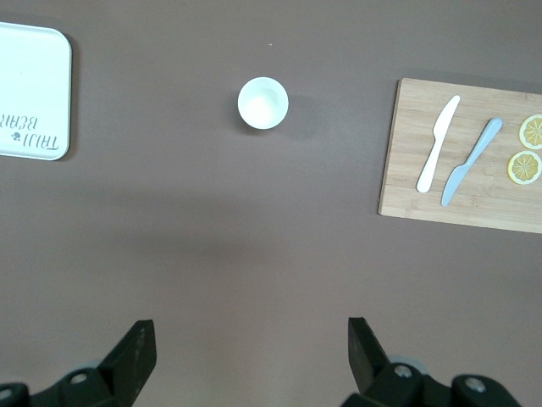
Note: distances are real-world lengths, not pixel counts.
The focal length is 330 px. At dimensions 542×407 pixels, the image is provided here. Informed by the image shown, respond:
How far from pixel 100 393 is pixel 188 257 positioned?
52.8cm

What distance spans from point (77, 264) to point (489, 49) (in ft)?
2.73

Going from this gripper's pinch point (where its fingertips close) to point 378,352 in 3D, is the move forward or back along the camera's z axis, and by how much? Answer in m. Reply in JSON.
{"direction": "back", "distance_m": 0.047}

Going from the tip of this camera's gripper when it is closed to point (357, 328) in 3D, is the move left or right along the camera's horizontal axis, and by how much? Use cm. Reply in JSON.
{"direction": "right", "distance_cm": 4.6}

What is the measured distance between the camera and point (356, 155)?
0.58 metres

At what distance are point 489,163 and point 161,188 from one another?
0.59m

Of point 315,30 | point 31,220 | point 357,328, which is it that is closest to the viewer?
point 357,328

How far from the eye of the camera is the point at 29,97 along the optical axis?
0.57 metres

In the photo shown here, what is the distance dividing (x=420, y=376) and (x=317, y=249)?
1.666 feet

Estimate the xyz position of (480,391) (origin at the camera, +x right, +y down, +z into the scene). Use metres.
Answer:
(0.058, 0.052, 0.091)

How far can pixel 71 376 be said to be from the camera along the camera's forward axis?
10.3 centimetres

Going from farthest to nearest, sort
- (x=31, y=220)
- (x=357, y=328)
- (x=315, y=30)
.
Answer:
(x=31, y=220) > (x=315, y=30) > (x=357, y=328)

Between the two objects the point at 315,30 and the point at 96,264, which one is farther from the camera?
the point at 96,264

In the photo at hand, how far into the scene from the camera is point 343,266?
0.61 meters

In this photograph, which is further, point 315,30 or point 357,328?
point 315,30

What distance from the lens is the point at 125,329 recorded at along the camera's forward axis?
62.9 centimetres

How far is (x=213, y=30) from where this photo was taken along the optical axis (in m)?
0.56

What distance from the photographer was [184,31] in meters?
0.56

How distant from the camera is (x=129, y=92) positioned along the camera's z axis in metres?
0.57

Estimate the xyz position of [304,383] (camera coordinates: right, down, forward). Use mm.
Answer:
(62, 353, 644)

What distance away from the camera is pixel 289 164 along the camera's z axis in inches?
23.09

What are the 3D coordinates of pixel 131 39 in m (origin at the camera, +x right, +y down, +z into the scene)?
(-0.243, -0.284, 0.559)

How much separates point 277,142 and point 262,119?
6.3cm

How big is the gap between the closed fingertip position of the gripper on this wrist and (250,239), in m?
0.44

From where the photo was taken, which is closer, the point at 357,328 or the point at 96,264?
the point at 357,328

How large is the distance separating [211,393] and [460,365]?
0.49m

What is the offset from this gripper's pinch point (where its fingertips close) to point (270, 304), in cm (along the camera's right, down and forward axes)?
(0.6, 13.0, 45.8)
